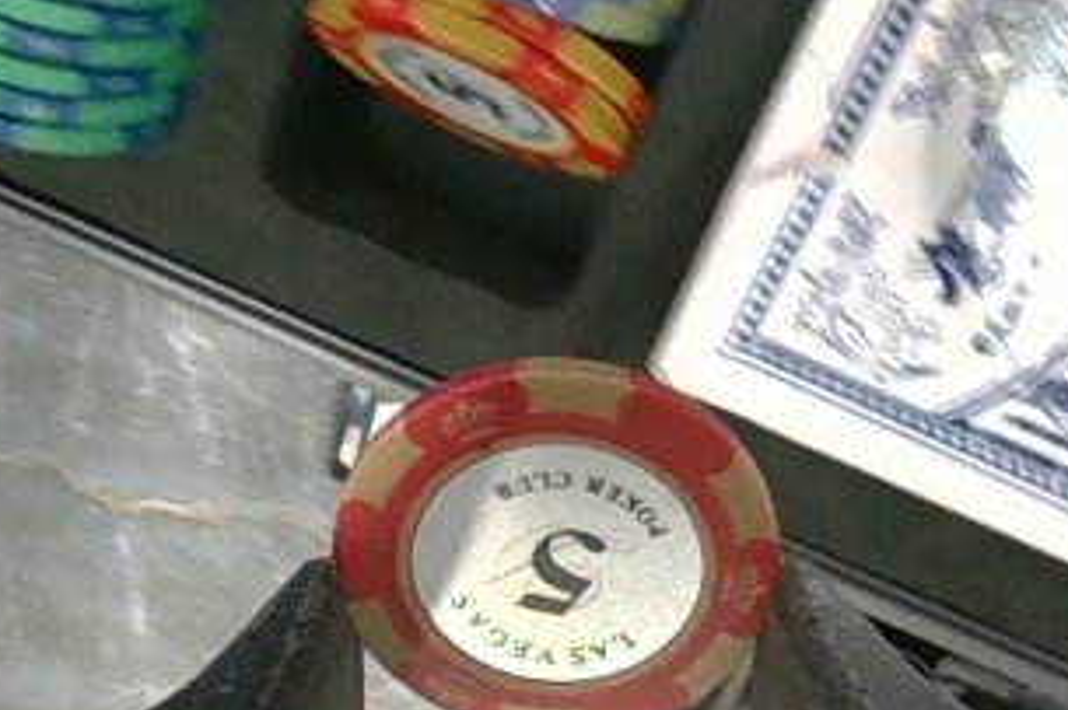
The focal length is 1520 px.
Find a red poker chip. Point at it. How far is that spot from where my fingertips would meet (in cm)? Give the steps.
Where the fingertips would meet: at (564, 588), depth: about 15.0 cm
Red poker chip: at (551, 536), depth: about 13.2 cm
Forward = object depth - fingertip depth = 13.2 - 15.0 = -1.8 cm
Right of the fingertips: about -0.1 cm
Down from the fingertips: about -0.6 cm
Distance = sqrt(forward^2 + right^2 + down^2) = sqrt((-1.8)^2 + (-0.1)^2 + (-0.6)^2) = 1.9 cm
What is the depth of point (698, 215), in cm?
17.3
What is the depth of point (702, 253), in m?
0.169
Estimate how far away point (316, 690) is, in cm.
11.0
